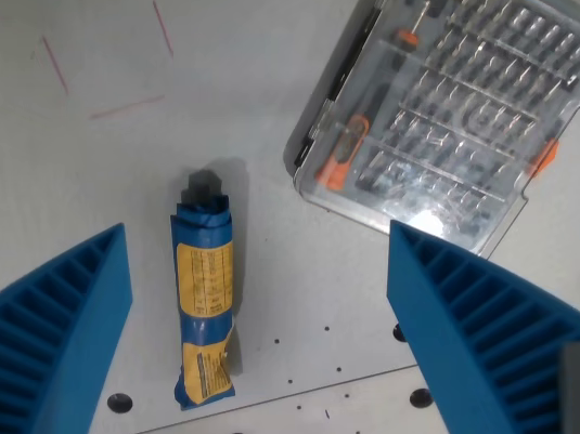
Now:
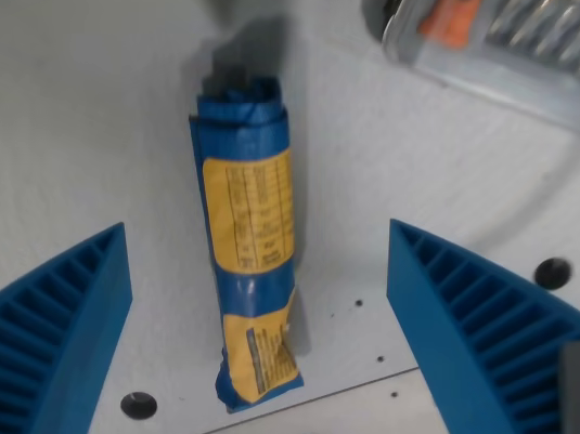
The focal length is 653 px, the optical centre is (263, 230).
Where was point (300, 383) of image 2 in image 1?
[233, 394]
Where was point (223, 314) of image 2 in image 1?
[183, 342]
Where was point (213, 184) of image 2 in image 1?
[182, 259]
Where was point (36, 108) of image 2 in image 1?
[73, 201]
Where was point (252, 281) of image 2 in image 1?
[203, 322]
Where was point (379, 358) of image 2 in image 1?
[289, 381]
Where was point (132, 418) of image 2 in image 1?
[114, 411]
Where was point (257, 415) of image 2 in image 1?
[202, 415]
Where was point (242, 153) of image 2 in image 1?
[201, 243]
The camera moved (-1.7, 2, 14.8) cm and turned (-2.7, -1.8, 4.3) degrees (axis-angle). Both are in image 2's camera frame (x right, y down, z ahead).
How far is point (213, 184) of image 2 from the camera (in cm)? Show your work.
Same point in image 1: (182, 259)
Lens distortion: small
Corrected for the turn = (182, 259) rotated by (2.7, 1.8, -4.3) degrees = (204, 233)
Shift in y = 233 − 184 = 49 px
Pixels from centre = 233 − 230 = 3 px
Depth = (focal length × move down − pixels from centre × move ahead) ÷ shift = (653 × 2 − 3 × 14.8) ÷ 49 = (1306 − 44.4) ÷ 49 = 1261.6 ÷ 49 = 25.7 cm
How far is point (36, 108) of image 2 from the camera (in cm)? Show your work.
Same point in image 1: (73, 201)
Lens distortion: small
Corrected for the turn = (73, 201) rotated by (2.7, 1.8, -4.3) degrees = (92, 184)
Shift in y = 184 − 108 = 76 px
Pixels from centre = 184 − 230 = -46 px
Depth = (focal length × move down − pixels from centre × move ahead) ÷ shift = (653 × 2 − (-46) × 14.8) ÷ 76 = (1306 − (-680.8)) ÷ 76 = 1986.8 ÷ 76 = 26.1 cm
